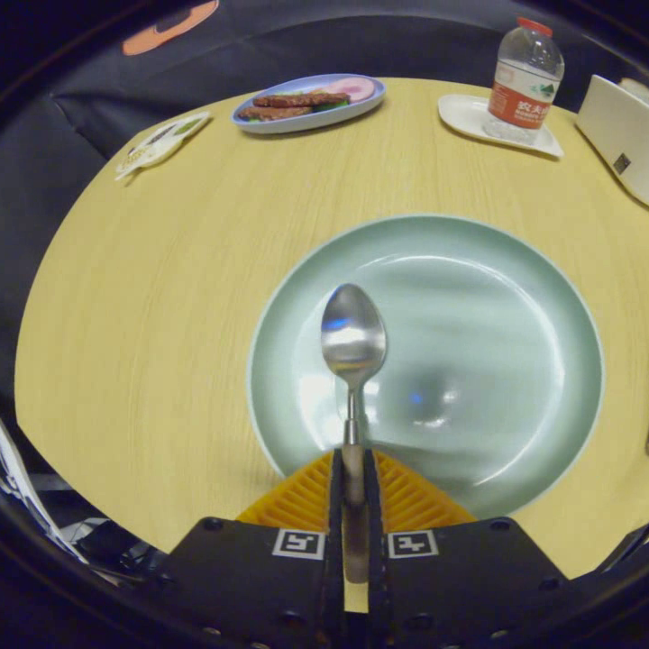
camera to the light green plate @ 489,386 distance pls Around 155 millimetres.
